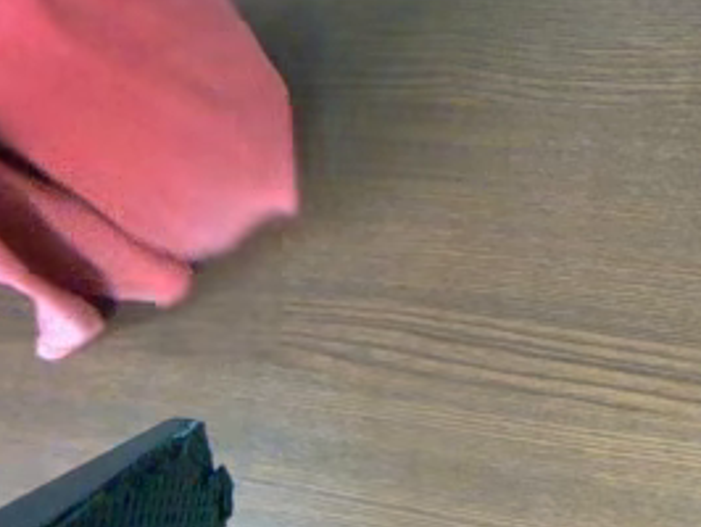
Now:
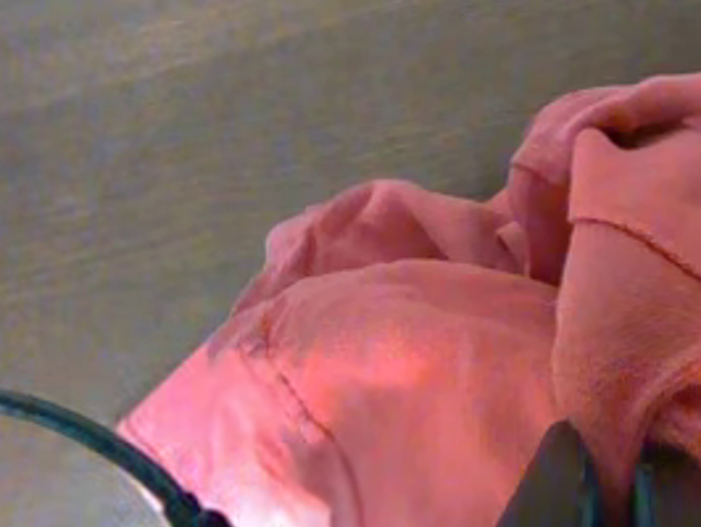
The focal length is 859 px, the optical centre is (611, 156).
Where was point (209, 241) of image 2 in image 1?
[442, 85]
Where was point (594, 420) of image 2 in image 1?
moved
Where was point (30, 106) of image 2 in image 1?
out of view
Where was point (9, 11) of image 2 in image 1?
out of view
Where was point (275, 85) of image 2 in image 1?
out of view
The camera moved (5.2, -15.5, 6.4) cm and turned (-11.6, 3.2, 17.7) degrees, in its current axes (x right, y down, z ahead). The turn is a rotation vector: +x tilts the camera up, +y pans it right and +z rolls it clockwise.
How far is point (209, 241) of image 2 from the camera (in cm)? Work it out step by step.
Same point in image 1: (442, 85)
Lens distortion: small
Without the rotation = (442, 85) rotated by (11.6, -3.2, -17.7) degrees = (344, -29)
Shift in y = -29 - 241 = -270 px
Pixels from centre = -29 - 156 = -185 px
Depth = (focal length · move down - pixels from centre · move ahead) / shift = (859 · (-15.5) - (-185) · 6.4) / (-270) = (-13314.5 - (-1184)) / (-270) = -12130.5 / (-270) = 44.9 cm
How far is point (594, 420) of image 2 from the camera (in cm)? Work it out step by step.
Same point in image 1: it moved, so can't triangulate
Depth ≈ 8.5 cm
